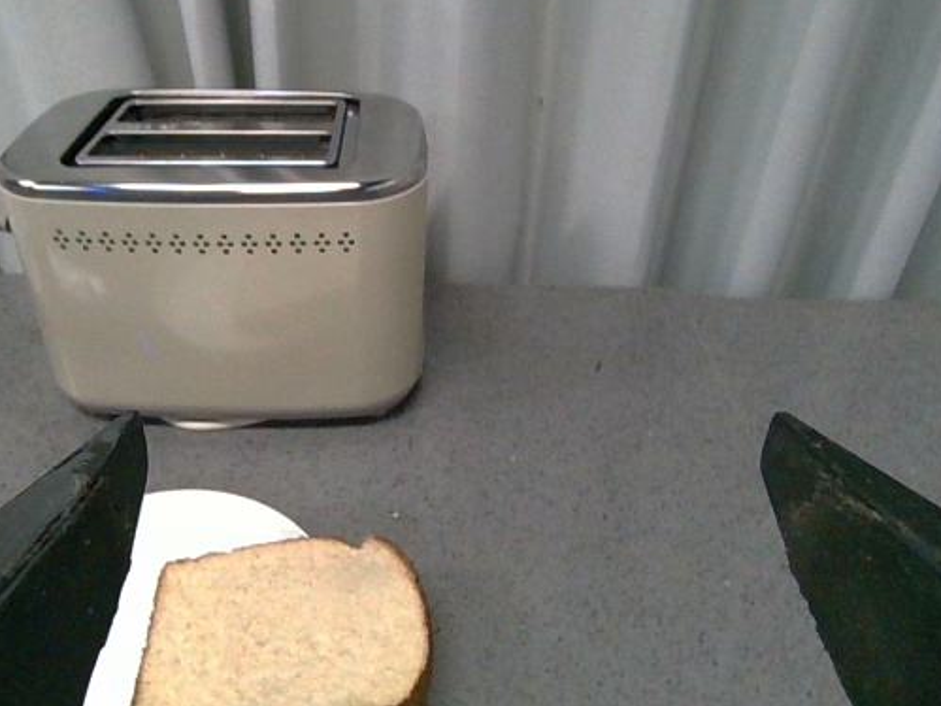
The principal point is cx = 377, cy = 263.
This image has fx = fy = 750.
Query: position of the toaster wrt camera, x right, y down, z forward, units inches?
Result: (-3.5, -0.4, 16.5)
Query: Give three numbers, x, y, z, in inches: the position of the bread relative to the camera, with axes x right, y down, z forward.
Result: (-1.4, 6.6, 13.7)
